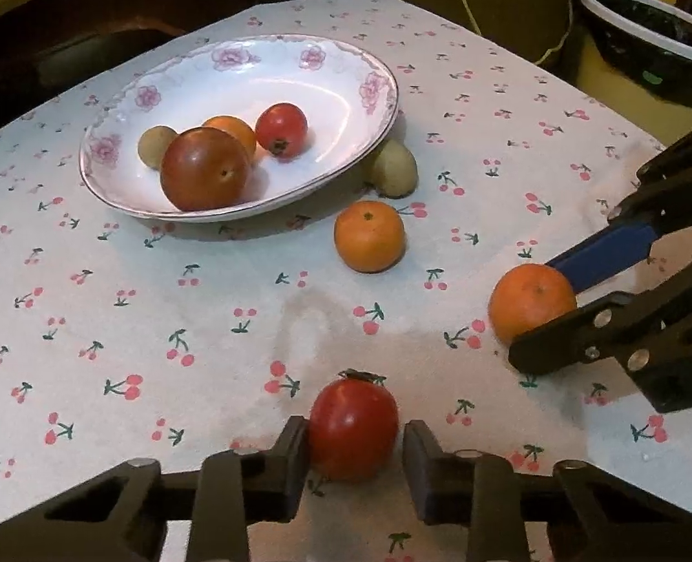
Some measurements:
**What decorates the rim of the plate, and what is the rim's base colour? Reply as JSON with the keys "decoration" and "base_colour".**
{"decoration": "pink flowers", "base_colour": "white"}

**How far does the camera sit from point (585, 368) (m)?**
The camera is 0.178 m from point (585, 368).

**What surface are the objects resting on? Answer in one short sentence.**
They are on a table covered with a light, patterned cloth.

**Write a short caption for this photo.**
Robot grippers picking up small produce

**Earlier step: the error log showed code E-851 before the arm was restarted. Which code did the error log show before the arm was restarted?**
E-851

